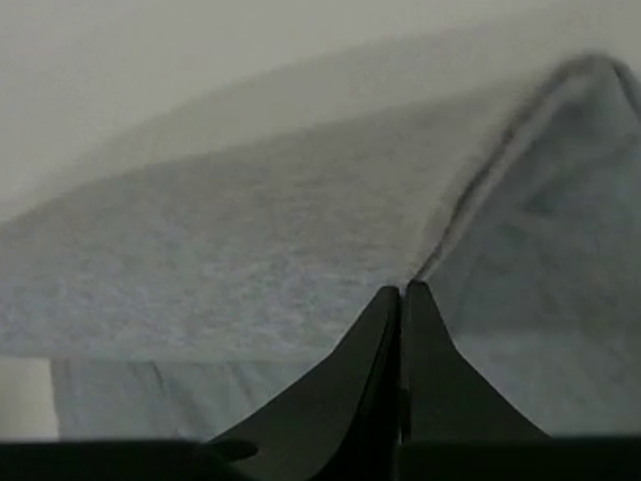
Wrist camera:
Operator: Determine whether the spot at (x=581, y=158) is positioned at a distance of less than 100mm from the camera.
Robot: Nope.
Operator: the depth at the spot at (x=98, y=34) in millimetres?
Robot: 486
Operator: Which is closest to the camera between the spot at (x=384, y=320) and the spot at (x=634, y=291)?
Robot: spot at (x=384, y=320)
